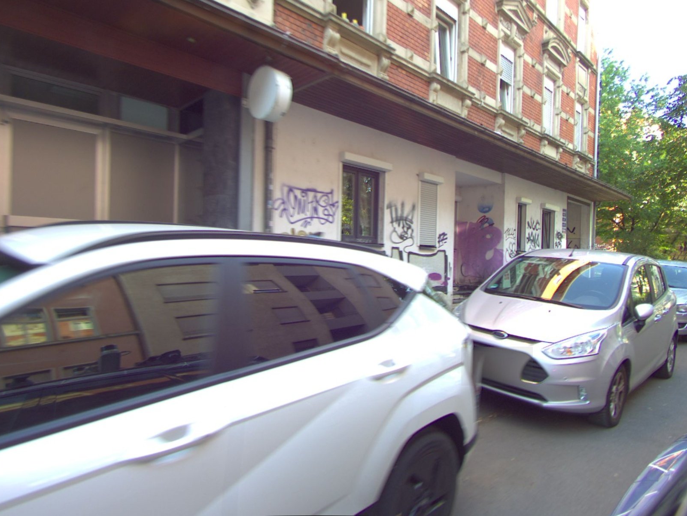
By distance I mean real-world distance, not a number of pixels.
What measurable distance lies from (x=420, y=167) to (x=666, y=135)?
54.9 feet

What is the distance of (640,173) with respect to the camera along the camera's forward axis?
20450 millimetres

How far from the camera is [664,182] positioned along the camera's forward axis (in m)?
20.0

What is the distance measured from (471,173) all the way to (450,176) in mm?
1177

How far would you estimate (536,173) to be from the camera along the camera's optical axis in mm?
11729

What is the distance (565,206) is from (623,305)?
429 inches

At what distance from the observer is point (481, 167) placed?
10.4 metres

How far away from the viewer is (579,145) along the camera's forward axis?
15.1 meters

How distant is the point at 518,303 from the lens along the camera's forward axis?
4555mm

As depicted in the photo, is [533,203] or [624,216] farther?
[624,216]

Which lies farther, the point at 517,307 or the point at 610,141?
the point at 610,141

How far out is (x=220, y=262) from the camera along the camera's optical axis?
150 centimetres

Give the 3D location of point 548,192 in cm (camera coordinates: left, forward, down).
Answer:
(-619, 1321, -190)

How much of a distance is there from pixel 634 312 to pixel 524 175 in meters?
8.06

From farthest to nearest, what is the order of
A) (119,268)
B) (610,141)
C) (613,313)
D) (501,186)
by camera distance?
1. (610,141)
2. (501,186)
3. (613,313)
4. (119,268)

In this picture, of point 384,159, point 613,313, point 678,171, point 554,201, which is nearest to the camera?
point 613,313

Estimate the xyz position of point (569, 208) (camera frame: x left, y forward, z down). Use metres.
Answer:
(-7.47, 14.54, -1.57)

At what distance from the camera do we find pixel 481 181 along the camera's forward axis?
37.3 ft

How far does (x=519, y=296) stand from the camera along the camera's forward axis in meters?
4.68

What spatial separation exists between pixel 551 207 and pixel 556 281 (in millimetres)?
8483

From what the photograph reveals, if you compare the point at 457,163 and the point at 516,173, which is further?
the point at 516,173

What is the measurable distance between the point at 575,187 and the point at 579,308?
1129 centimetres

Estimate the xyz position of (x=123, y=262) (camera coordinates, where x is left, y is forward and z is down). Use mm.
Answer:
(669, 1264, 15)
